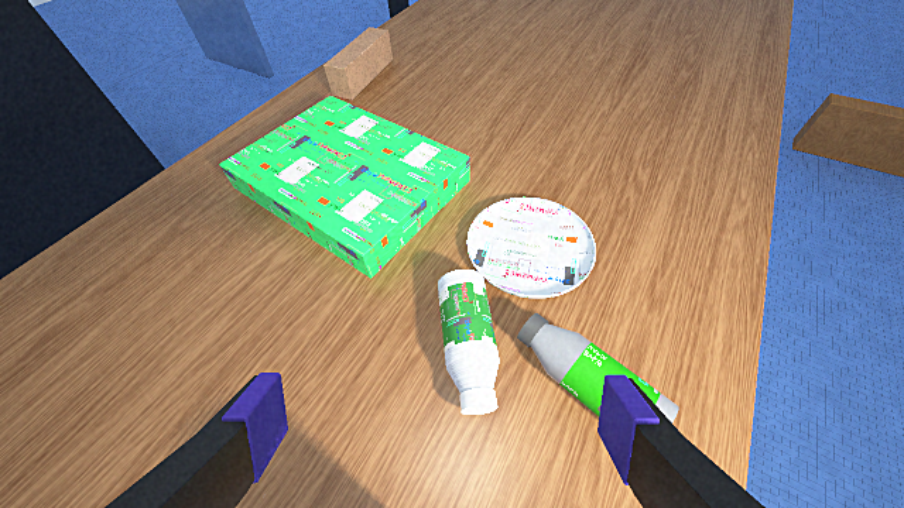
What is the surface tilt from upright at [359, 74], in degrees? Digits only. 0
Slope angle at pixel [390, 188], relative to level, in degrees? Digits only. 0
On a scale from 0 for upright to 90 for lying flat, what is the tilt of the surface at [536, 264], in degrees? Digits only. 90
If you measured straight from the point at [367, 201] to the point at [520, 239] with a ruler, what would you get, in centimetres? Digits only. 18.1
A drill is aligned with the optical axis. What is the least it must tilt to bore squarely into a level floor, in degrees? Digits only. 37
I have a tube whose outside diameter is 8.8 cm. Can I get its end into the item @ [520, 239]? yep
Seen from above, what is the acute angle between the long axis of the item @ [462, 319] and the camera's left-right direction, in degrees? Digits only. 84
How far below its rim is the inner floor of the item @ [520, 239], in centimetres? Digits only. 1.3
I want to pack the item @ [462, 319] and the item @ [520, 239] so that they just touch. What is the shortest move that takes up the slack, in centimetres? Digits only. 0.8
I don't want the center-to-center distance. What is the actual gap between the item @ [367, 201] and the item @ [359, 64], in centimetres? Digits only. 5.7
